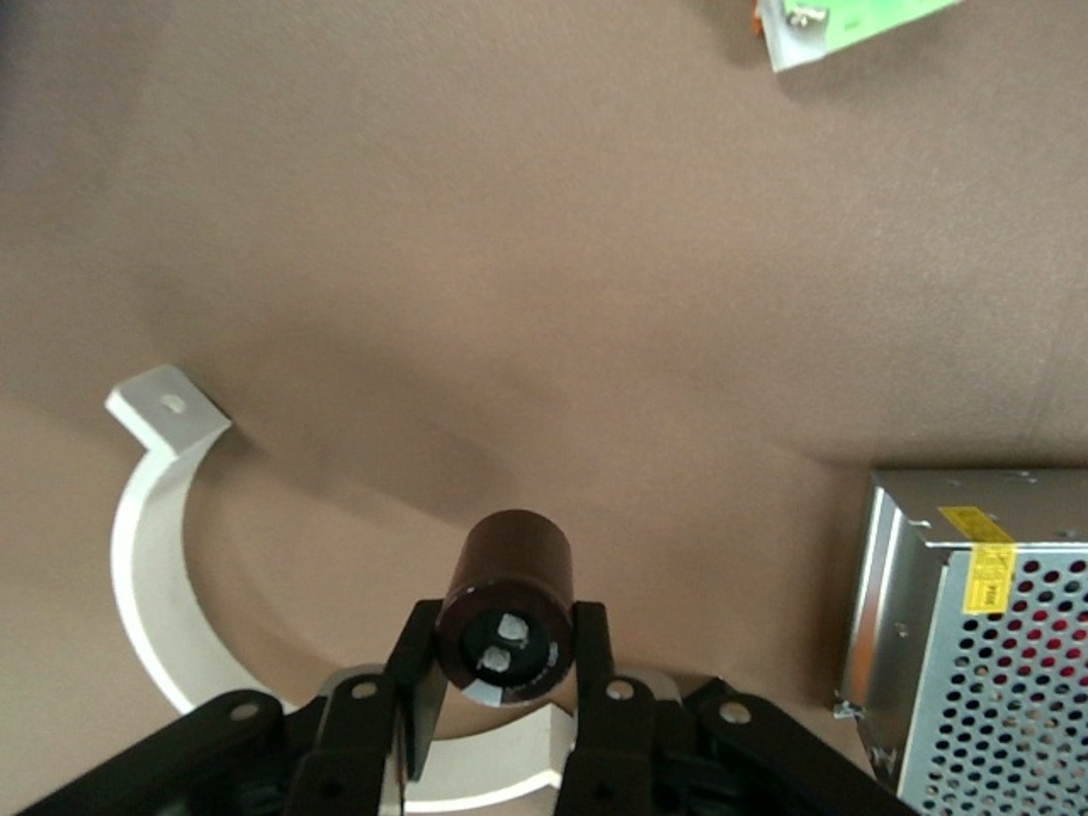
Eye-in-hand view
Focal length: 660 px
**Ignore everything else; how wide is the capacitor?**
0.028 metres

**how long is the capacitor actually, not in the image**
0.048 metres

